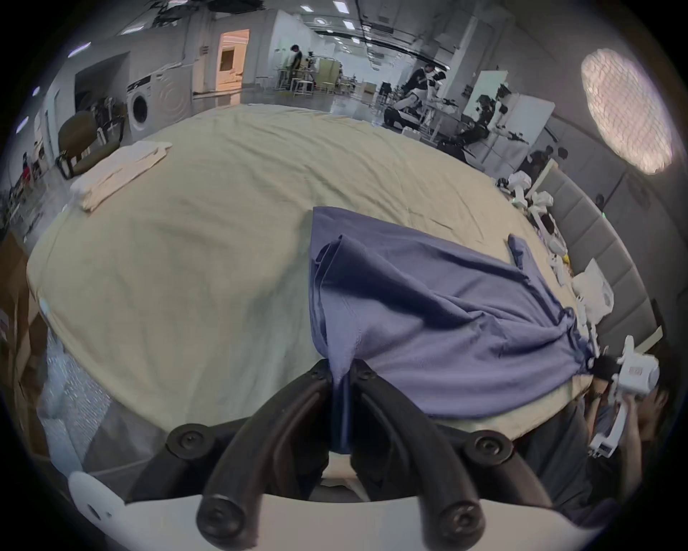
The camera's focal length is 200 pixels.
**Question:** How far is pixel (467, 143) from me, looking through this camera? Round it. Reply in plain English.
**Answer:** Its depth is about 197 centimetres.

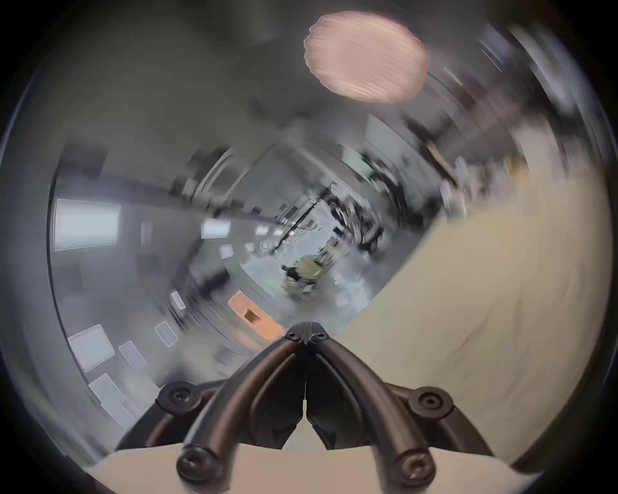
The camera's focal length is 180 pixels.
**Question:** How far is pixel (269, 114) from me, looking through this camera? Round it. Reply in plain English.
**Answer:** Its depth is about 480 centimetres.

